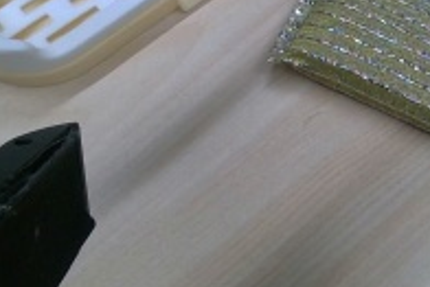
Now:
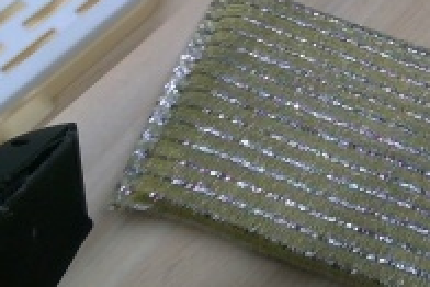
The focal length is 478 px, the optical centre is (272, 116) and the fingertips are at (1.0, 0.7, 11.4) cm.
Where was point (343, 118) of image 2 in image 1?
out of view
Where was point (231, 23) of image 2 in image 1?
out of view
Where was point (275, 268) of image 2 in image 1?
[397, 127]
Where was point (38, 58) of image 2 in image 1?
out of view
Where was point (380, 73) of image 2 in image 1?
out of view
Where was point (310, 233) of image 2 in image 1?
out of view
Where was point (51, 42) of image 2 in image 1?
out of view
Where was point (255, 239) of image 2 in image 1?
[387, 96]
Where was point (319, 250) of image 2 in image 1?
out of view
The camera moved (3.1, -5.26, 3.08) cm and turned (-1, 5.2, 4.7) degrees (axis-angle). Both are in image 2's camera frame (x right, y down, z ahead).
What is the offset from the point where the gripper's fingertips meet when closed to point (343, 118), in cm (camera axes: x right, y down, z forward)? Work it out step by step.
Match in image 1: out of view, so can't triangulate
Depth by eye ≈ 17.3 cm
Right of the camera = (x - centre x) * depth / focal length = (343 - 272) * 17.3 / 478 = 2.6 cm
Down from the camera = (y - centre y) * depth / focal length = (118 - 116) * 17.3 / 478 = 0.1 cm
From the fingertips = (right, down, depth) - fingertips = (2.6, 0.1, 17.3) - (1.0, 0.7, 11.4) = (1.6, -0.6, 5.9) cm
Between the fingers? no
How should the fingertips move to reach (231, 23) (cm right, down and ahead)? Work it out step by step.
Match in image 1: out of view, so can't triangulate
Depth by eye ≈ 18.2 cm
Right of the camera = (x - centre x) * depth / focal length = (231 - 272) * 18.2 / 478 = -1.6 cm
Down from the camera = (y - centre y) * depth / focal length = (23 - 116) * 18.2 / 478 = -3.5 cm
From the fingertips = (right, down, depth) - fingertips = (-1.6, -3.5, 18.2) - (1.0, 0.7, 11.4) = (-2.6, -4.2, 6.8) cm
Between the fingers? no
